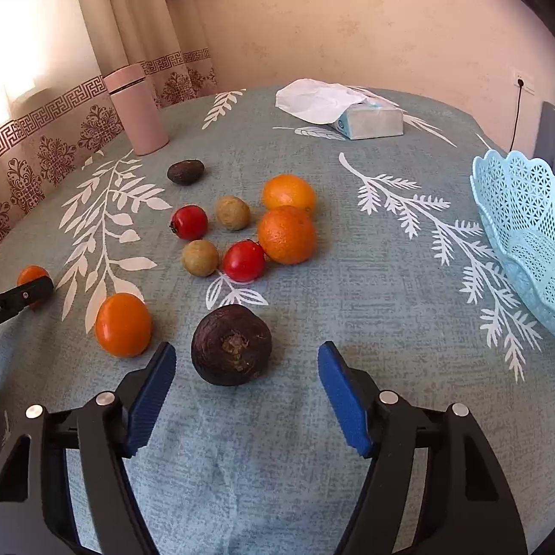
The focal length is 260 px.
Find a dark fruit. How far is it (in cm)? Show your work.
Pixel: (232, 342)
Opposite edges: (231, 304), (231, 385)
Apparent size = 385 − 304 = 81 px
Actual size ≈ 4.1 cm
Depth = focal length × actual size ÷ apparent size = 260 × 4.1 ÷ 81 = 13.2 cm
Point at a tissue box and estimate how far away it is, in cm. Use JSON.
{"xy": [372, 118], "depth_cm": 25.6}
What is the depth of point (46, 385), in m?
0.146
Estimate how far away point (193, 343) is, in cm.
12.9
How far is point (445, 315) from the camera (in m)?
0.127
